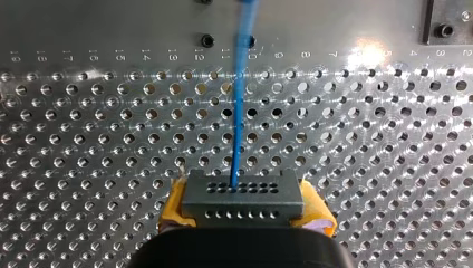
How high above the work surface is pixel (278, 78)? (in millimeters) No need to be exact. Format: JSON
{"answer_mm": 0}
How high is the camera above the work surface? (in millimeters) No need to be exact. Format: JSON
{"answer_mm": 262}
